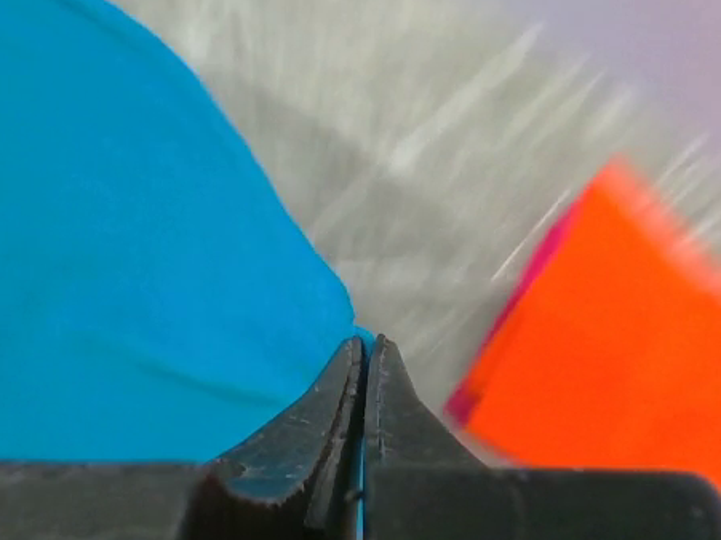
(1) Could you estimate how much farther pixel x=400, y=95 is from the camera than pixel x=51, y=154? [centimetres]
Solution: 11.2 centimeters
(2) Of pixel x=414, y=428 and pixel x=42, y=147, is the latter farther from the camera?
Solution: yes
(3) distance from camera to pixel x=18, y=269? [centimetres]
Solution: 36.1 centimeters
(4) How far is pixel x=304, y=88 from where the picture was taken? [centimetres]
Solution: 47.1 centimeters
(5) Is pixel x=606, y=390 nearer than 60 centimeters to the camera or not?
Solution: yes
(6) Roughly how far is pixel x=414, y=428 from pixel x=606, y=390 in the actual scene? [centimetres]
Solution: 34.9 centimeters
(7) How far is pixel x=304, y=88 to pixel x=18, y=269? [centimetres]
Solution: 23.0 centimeters
